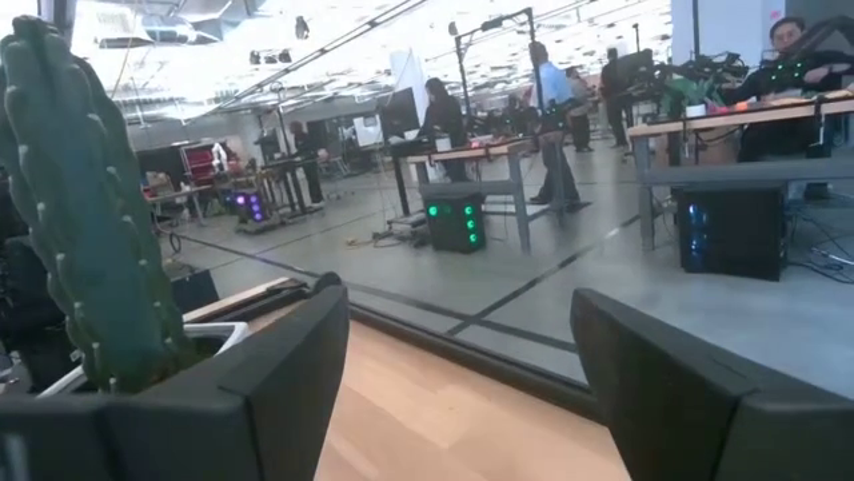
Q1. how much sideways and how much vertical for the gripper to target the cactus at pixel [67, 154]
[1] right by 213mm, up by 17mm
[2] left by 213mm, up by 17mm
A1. [2] left by 213mm, up by 17mm

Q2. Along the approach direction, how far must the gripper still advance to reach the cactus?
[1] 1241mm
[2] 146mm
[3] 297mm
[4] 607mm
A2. [2] 146mm

